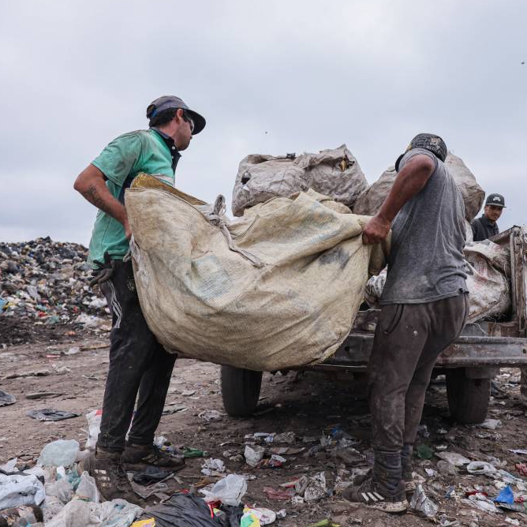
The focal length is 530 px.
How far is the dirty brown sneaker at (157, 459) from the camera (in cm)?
285.0
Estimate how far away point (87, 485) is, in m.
2.43
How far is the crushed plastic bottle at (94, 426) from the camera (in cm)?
310.2
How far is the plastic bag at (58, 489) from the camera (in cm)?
248.0
